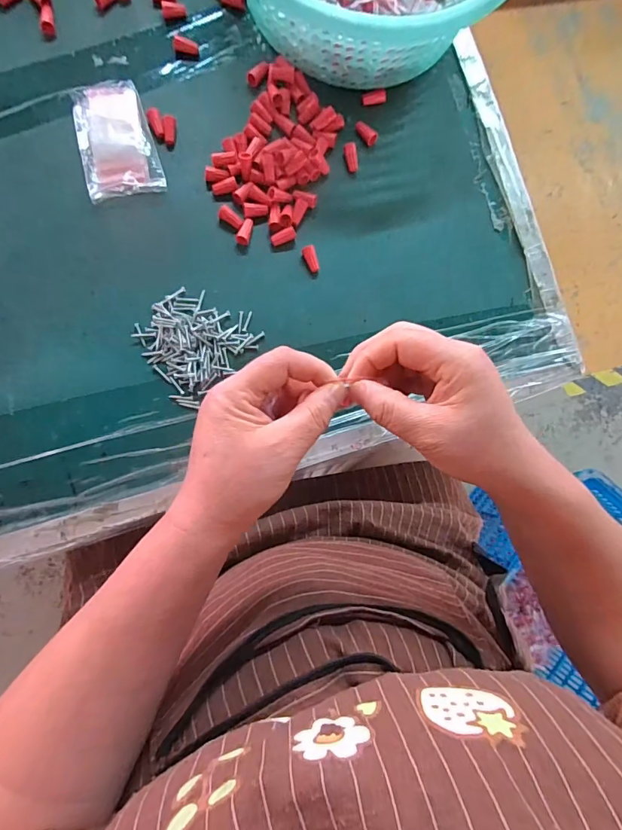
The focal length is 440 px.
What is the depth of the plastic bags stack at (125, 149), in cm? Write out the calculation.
Edges: (105, 82), (128, 195)
Real size ~ 10.3 cm
Apparent size = sqrt((128 - 105)**2 + (195 - 82)**2) = 115 px
Distance = focal length * real size / apparent size = 440 * 10.3 / 115 = 39.4 cm
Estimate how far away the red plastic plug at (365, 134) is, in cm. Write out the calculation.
Edges: (355, 125), (375, 142)
Real size ~ 2.6 cm
Apparent size = sqrt((375 - 355)**2 + (142 - 125)**2) = 26 px
Distance = focal length * real size / apparent size = 440 * 2.6 / 26 = 44.0 cm
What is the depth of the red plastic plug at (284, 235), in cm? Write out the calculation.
Edges: (270, 243), (296, 232)
Real size ~ 2.5 cm
Apparent size = sqrt((296 - 270)**2 + (243 - 232)**2) = 28 px
Distance = focal length * real size / apparent size = 440 * 2.5 / 28 = 39.3 cm
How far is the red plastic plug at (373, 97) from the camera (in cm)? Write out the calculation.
Edges: (360, 100), (386, 96)
Real size ~ 2.6 cm
Apparent size = sqrt((386 - 360)**2 + (100 - 96)**2) = 26 px
Distance = focal length * real size / apparent size = 440 * 2.6 / 26 = 44.0 cm
